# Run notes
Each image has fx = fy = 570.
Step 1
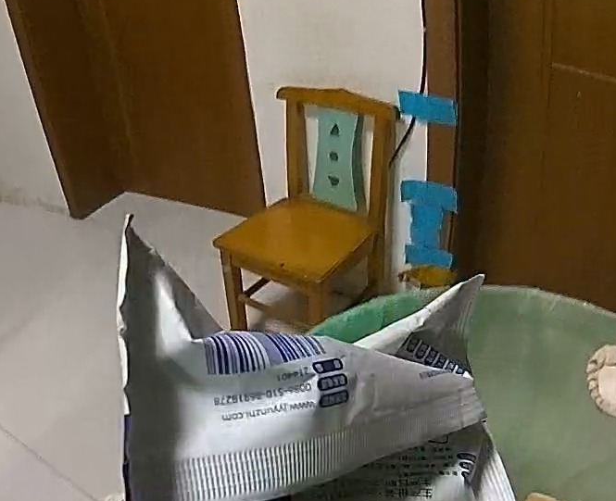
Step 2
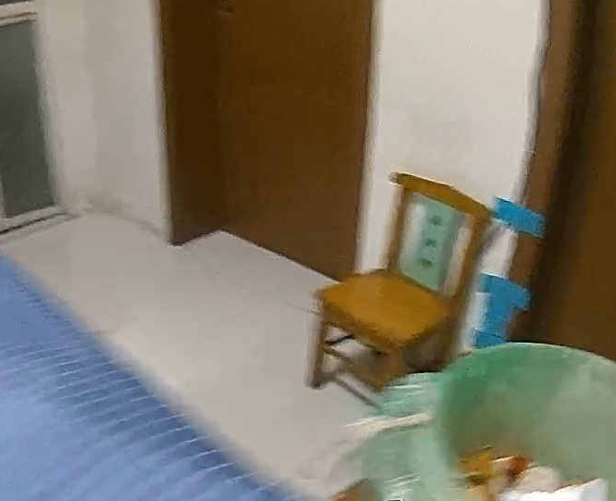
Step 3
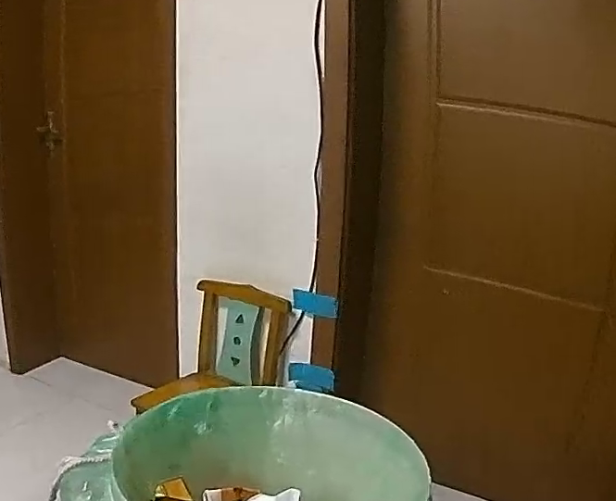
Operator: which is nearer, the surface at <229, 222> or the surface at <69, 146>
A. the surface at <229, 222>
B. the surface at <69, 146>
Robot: A
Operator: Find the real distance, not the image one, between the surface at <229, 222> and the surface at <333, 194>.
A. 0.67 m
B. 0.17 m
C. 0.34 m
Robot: C
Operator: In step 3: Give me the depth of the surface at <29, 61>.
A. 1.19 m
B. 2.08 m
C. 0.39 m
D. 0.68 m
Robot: B
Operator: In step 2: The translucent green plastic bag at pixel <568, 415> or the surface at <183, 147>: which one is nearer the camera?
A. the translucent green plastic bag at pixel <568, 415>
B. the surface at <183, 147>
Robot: A
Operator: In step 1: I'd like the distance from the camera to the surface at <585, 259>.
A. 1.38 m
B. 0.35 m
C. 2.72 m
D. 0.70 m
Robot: A
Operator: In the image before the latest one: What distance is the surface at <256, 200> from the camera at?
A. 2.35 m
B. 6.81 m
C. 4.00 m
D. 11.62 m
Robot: A
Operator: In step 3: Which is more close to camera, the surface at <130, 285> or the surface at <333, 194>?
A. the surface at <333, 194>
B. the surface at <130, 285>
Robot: A
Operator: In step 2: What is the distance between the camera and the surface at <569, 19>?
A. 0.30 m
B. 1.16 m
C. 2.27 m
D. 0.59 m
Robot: B
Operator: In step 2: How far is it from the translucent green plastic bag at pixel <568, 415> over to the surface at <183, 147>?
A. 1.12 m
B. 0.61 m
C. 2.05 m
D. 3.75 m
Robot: C
